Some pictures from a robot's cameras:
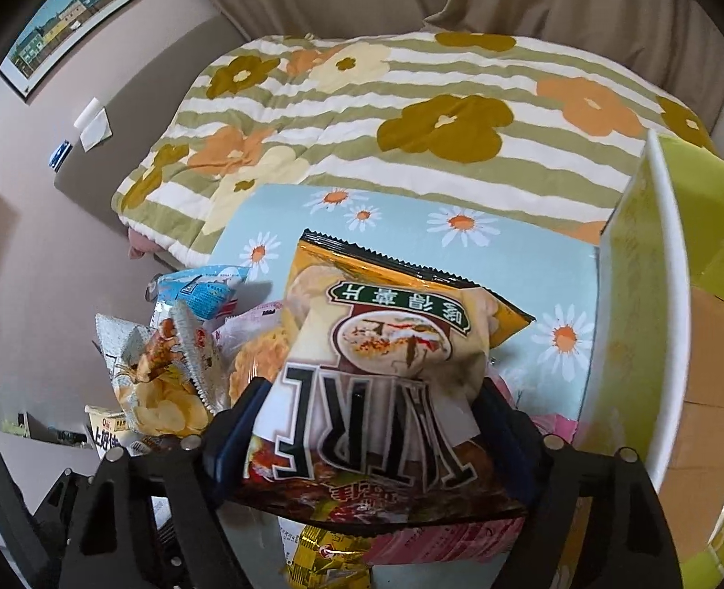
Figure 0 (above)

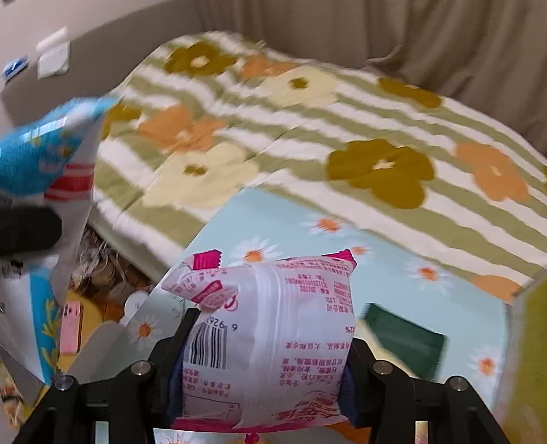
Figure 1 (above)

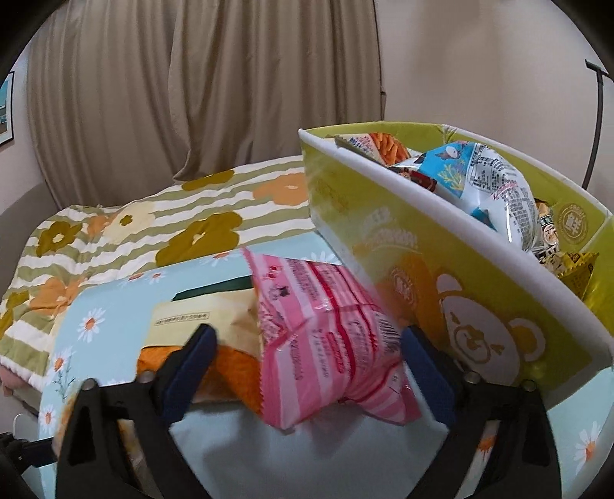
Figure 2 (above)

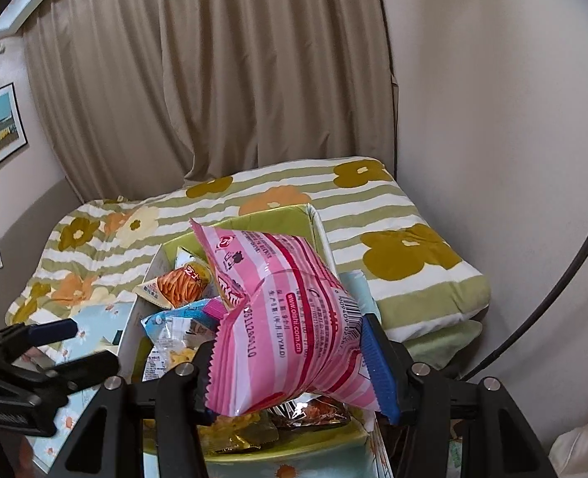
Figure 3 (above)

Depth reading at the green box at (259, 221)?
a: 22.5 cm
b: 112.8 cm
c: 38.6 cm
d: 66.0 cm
c
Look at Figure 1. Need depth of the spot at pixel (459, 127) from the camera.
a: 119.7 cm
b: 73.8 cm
b
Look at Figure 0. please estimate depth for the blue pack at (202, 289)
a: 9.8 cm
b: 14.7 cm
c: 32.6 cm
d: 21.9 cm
d
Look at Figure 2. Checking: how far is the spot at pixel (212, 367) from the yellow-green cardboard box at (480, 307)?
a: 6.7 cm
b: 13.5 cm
b
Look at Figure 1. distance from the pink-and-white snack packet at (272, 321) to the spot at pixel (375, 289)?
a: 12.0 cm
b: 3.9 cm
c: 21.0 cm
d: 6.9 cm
c
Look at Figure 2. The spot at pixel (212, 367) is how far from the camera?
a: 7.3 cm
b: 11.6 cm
b
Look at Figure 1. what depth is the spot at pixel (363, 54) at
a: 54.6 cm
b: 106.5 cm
b
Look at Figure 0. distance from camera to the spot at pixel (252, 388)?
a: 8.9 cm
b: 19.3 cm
a
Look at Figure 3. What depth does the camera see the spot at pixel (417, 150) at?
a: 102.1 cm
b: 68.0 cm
a
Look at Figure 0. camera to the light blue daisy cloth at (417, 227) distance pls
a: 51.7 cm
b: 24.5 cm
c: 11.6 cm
b
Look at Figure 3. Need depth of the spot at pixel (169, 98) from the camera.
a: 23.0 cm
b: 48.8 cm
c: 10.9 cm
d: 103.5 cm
d
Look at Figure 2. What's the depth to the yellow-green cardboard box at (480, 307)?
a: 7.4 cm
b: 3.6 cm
a
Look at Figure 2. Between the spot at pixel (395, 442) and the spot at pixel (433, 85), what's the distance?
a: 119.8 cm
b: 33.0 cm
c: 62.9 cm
a
